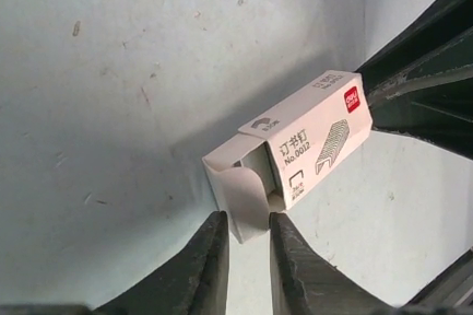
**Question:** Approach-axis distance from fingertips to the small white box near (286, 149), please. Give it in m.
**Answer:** 0.022 metres

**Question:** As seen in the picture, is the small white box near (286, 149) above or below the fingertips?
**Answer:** Above

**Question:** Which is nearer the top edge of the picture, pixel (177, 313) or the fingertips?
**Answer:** The fingertips

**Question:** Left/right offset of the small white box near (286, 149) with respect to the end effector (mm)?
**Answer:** Right 13 millimetres

